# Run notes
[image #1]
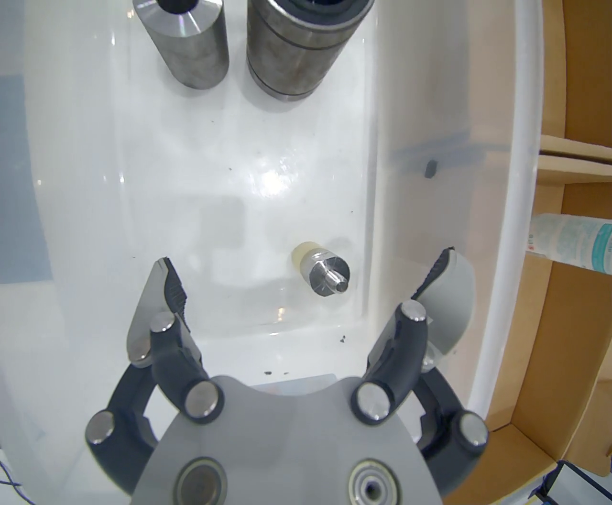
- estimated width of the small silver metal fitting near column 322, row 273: 2.3 cm
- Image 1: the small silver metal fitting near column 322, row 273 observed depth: 12.8 cm
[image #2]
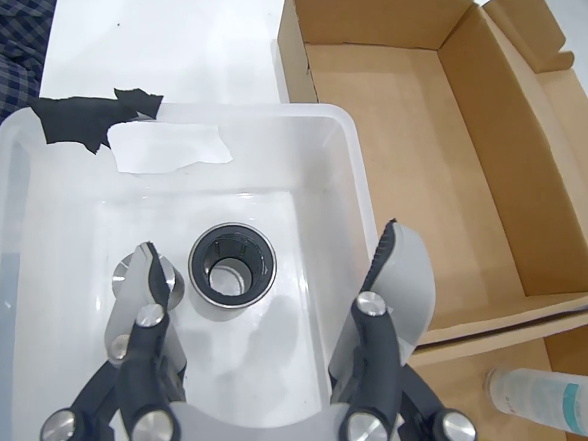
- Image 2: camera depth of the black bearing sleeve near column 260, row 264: 17.4 cm
